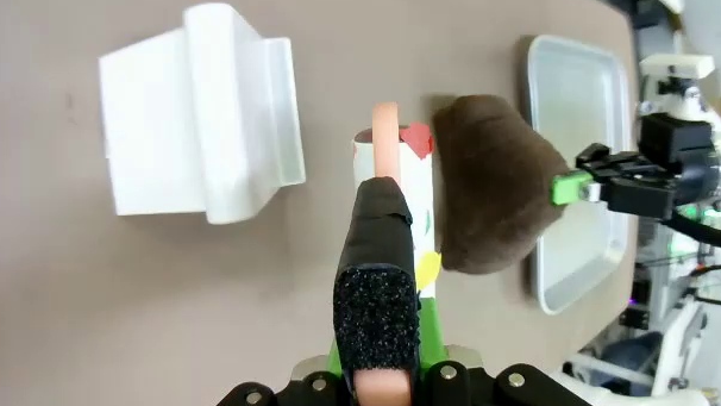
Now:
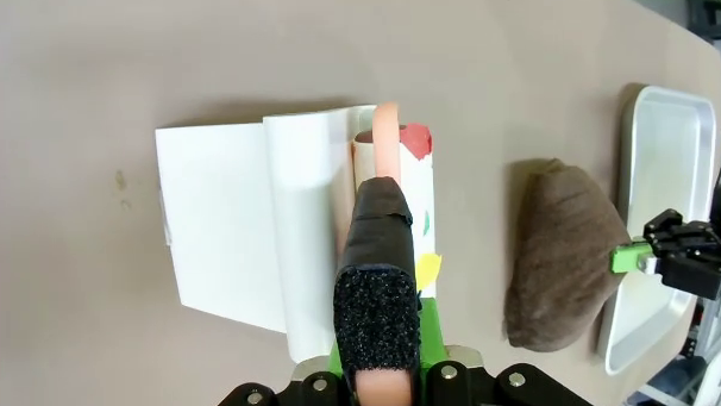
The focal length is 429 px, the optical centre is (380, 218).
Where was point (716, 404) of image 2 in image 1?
[681, 374]
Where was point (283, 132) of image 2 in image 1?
[198, 16]
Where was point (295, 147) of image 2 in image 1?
[207, 26]
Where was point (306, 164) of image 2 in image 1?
[215, 39]
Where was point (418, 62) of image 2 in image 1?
[317, 7]
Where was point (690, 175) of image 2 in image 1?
[603, 125]
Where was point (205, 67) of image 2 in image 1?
[140, 10]
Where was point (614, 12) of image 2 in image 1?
out of view
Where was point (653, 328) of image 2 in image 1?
[589, 271]
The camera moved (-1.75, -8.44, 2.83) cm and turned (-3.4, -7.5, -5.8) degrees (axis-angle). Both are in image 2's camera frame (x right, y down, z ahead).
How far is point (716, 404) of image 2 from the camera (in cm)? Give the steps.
Same point in image 1: (681, 374)
Lens distortion: too large to triangulate
Depth ~ 178.9 cm
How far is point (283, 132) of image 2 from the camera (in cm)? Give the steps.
Same point in image 1: (198, 16)
Lens distortion: too large to triangulate
Depth ~ 15.6 cm
